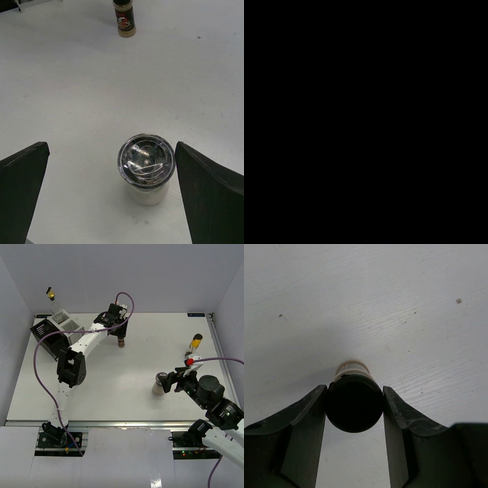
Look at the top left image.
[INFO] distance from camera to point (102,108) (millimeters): 445
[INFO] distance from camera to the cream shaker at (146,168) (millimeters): 256
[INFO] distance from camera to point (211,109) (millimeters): 419
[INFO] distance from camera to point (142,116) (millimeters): 428
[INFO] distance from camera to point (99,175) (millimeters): 389
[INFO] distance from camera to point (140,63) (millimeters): 482
